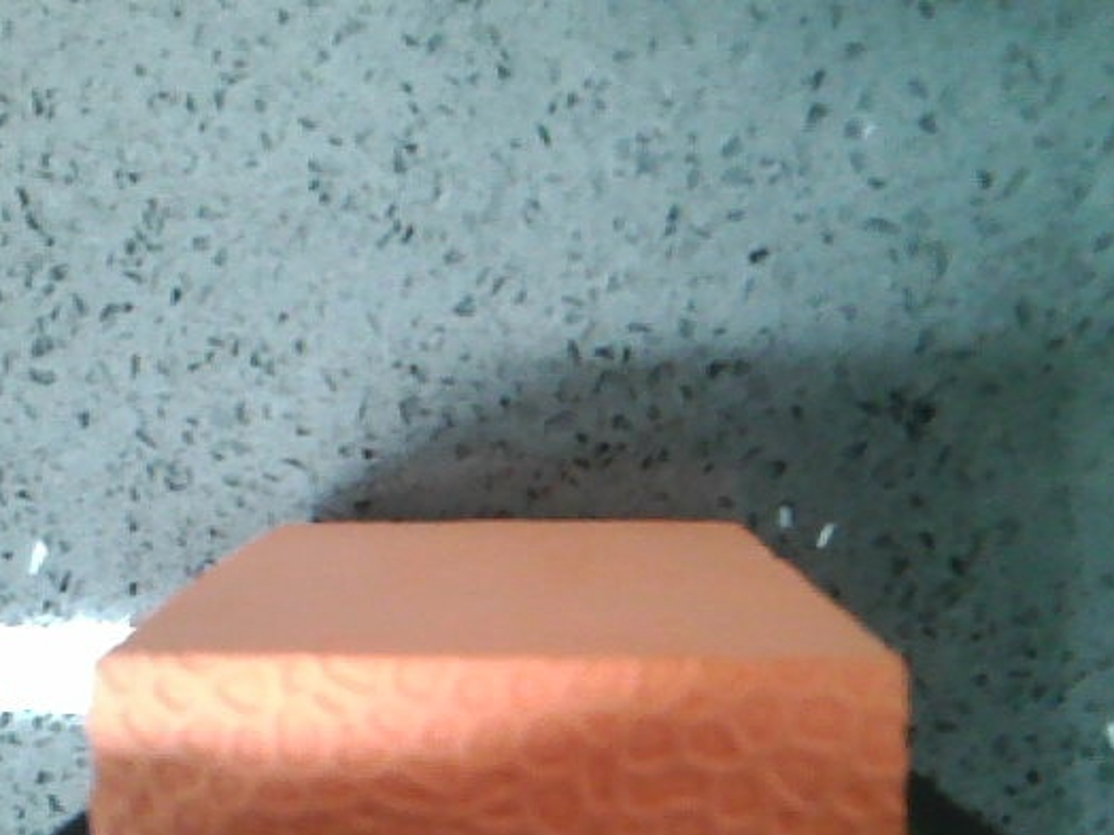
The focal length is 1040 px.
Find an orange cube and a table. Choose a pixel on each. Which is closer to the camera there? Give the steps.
Orange cube: pixel (504, 776), depth ≈ 7.4 cm
Table: pixel (345, 256), depth ≈ 13.5 cm
Comparison: 7.4 < 13.5
Answer: orange cube
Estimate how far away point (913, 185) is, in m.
0.13
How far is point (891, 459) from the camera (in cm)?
13.1
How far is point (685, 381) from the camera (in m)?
0.13
